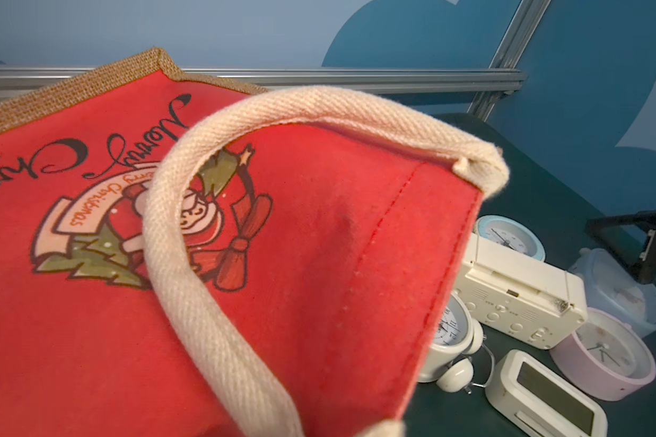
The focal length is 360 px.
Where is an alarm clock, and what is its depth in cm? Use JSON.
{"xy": [460, 333], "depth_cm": 29.9}
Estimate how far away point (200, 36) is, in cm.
44.9
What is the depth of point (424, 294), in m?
0.093
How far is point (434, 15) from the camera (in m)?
0.560
